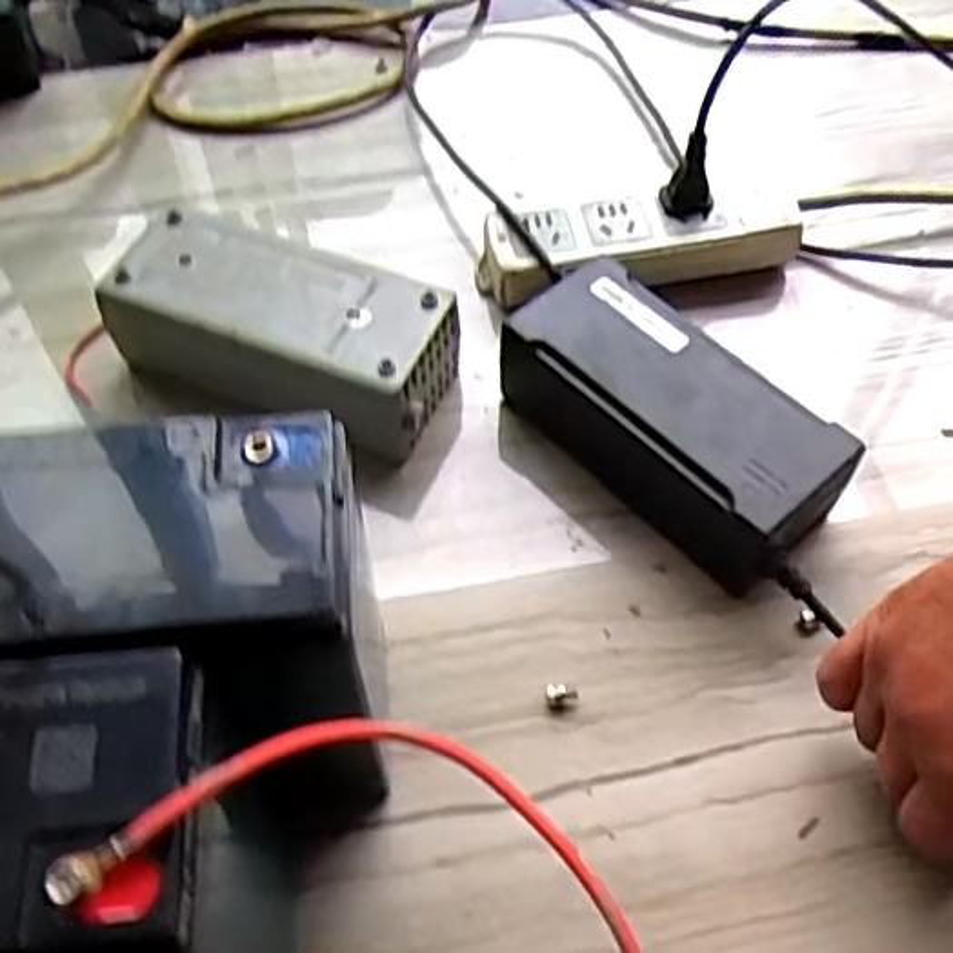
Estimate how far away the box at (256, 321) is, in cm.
52.7
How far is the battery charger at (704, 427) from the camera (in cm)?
49.1
